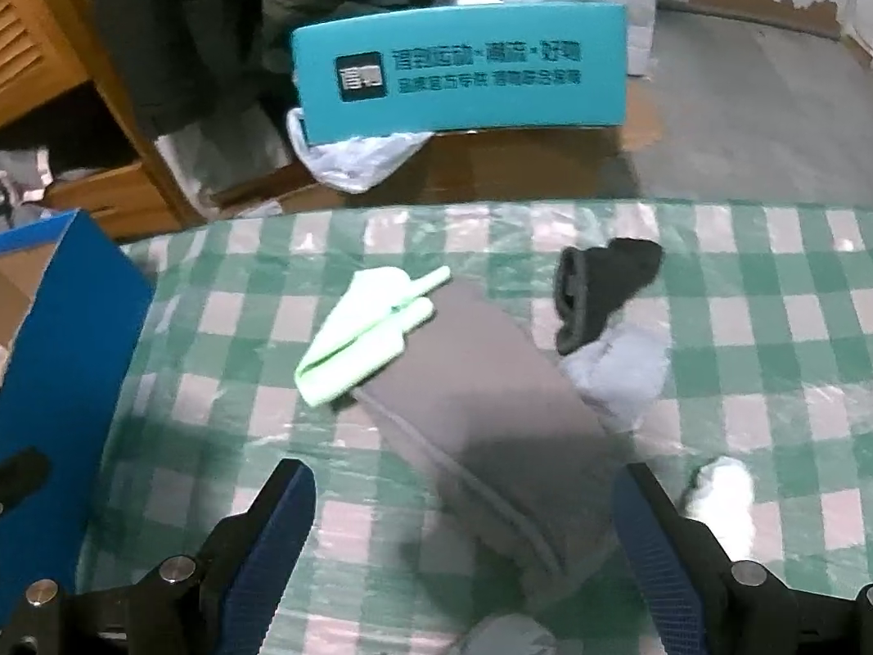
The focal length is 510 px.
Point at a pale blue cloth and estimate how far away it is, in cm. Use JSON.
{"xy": [626, 377], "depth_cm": 25.5}
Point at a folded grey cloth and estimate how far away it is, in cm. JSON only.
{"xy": [507, 435], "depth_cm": 24.0}
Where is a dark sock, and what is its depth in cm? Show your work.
Location: (597, 295)
Opposite edges: (561, 253), (620, 309)
Size in the image = √((620 − 561)² + (309 − 253)²) = 81 px
Physical size ≈ 4.9 cm
Distance from the camera = focal length × physical size ÷ size in the image = 510 × 4.9 ÷ 81 = 30.9 cm
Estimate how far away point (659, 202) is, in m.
0.332
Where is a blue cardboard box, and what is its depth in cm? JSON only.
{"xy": [74, 336], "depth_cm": 28.5}
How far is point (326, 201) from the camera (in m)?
0.737
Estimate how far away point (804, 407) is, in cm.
26.6
